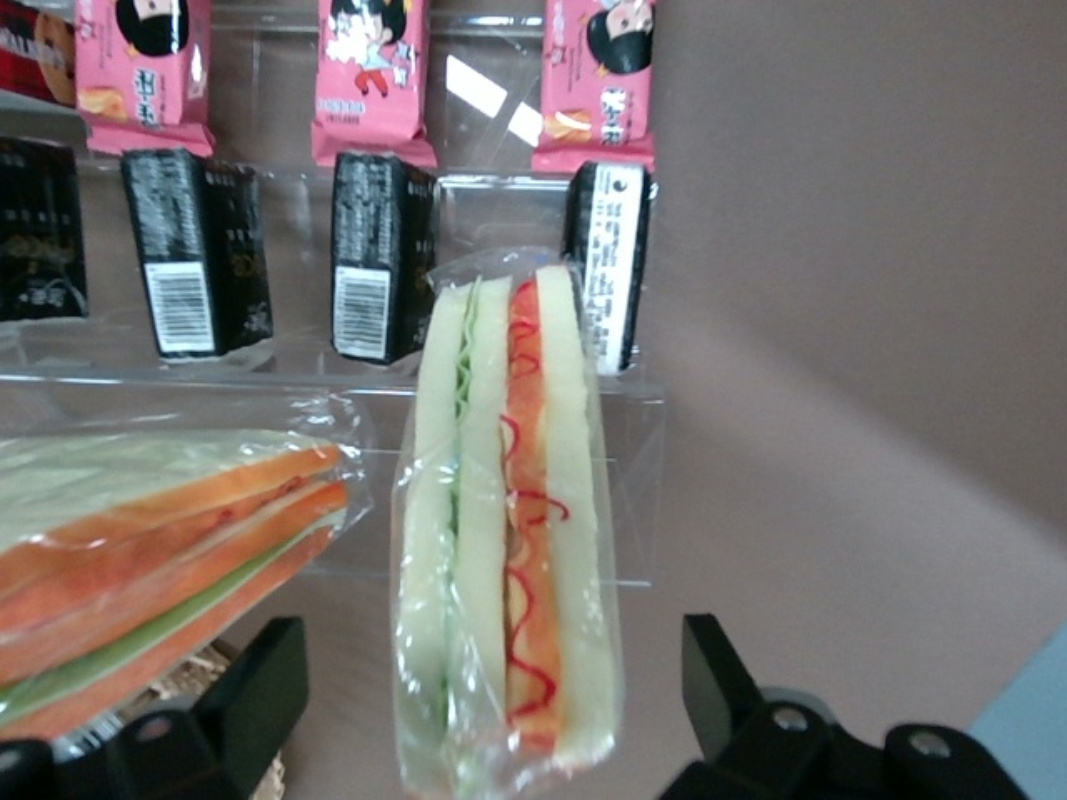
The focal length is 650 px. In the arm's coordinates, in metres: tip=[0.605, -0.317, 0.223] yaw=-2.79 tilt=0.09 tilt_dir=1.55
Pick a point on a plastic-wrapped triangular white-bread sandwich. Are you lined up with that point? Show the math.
Plastic-wrapped triangular white-bread sandwich: at (509, 670)
Spot straight below the gripper: (500, 621)
Offset right in the picture ≈ 0.003 m
Offset up in the picture ≈ -0.006 m
Picture right, in the arm's axes = (cos(yaw), sin(yaw)) = (cos(-2.79), sin(-2.79)) = (-0.939, -0.344)
Picture up, in the arm's axes = (-sin(yaw), cos(yaw)) = (0.344, -0.939)
Move = offset right * picture right + offset up * picture up = 0.003 * (-0.939, -0.344) + (-0.006) * (0.344, -0.939) = (-0.005, 0.005) m
Target = tip + move = (0.605, -0.317) + (-0.005, 0.005) = (0.600, -0.312) m
Distance to move = sqrt((-0.005)^2 + 0.005^2) = 0.007 m
Lined up (within 0.02 m)? 0.007 < 0.02, so yes
